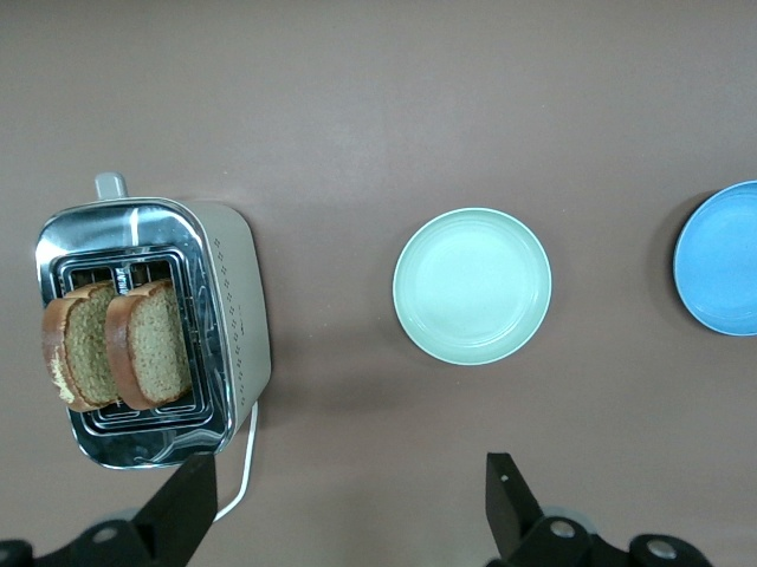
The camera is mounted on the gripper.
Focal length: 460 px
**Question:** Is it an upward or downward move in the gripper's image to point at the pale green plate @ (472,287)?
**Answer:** up

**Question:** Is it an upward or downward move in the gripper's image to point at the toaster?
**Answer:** up

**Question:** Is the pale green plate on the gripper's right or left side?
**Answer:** right

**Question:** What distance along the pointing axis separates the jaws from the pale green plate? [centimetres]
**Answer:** 42.8

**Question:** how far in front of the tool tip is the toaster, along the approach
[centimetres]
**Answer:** 28.1

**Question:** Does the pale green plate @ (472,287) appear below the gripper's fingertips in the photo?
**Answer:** no

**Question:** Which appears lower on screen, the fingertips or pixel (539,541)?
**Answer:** pixel (539,541)

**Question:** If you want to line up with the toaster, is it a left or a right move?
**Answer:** left

